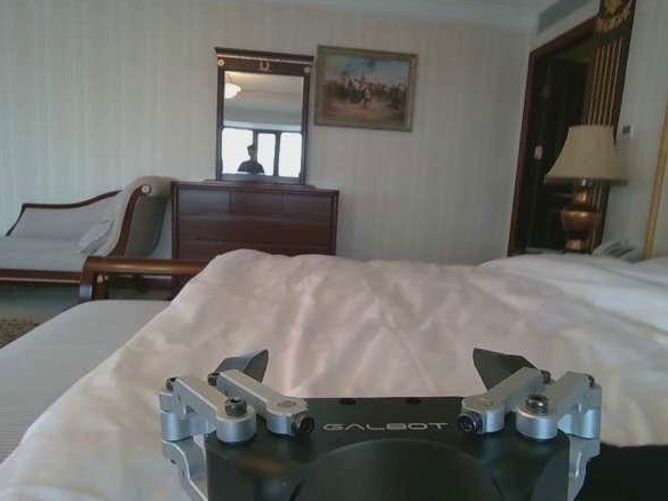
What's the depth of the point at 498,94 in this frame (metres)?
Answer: 3.77 meters or so.
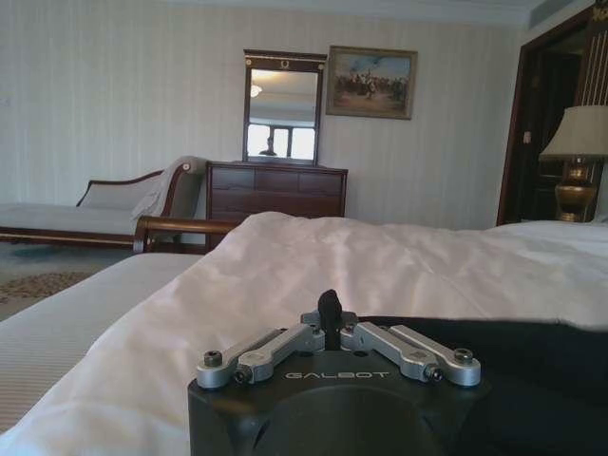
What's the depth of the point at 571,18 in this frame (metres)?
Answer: 2.83 meters or so.
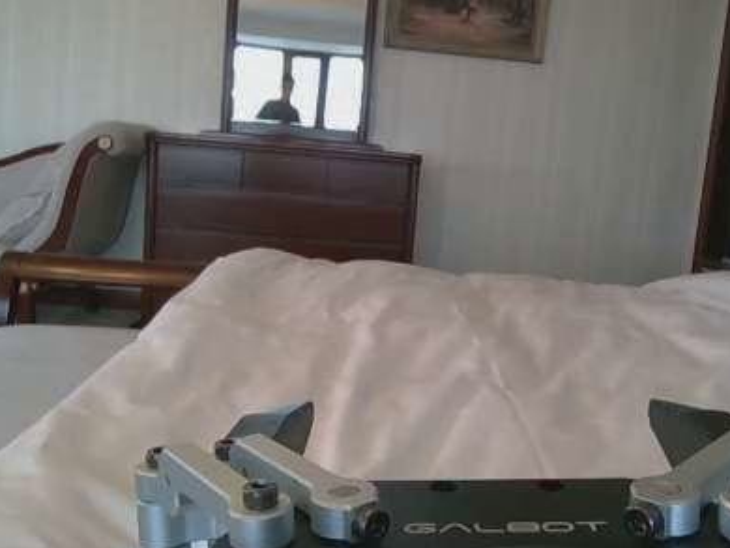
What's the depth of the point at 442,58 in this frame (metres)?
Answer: 3.65 meters or so.
